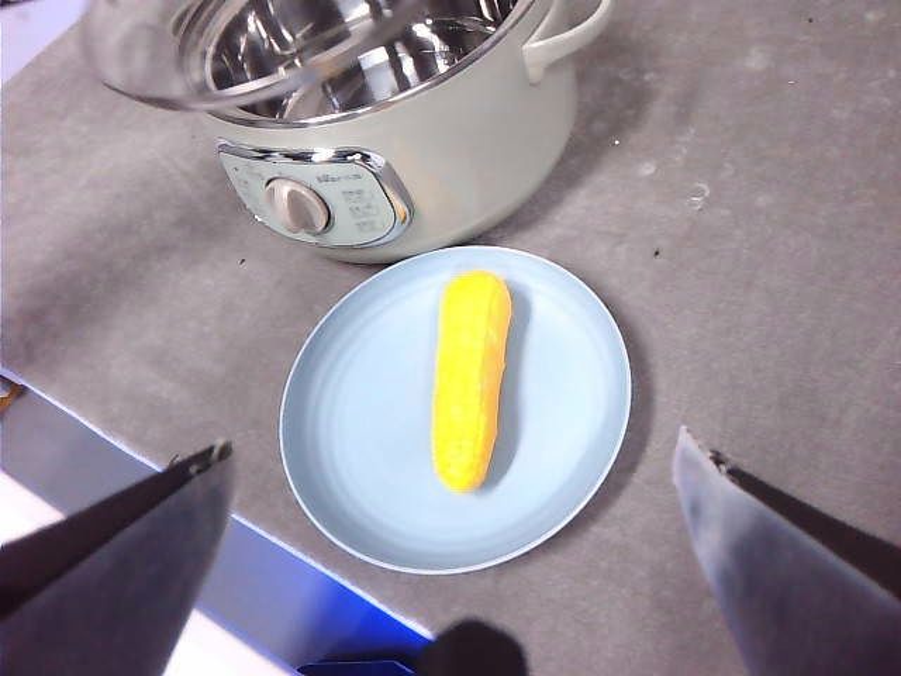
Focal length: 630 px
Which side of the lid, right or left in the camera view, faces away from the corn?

Left.

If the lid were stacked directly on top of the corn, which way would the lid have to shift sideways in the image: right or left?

Right.

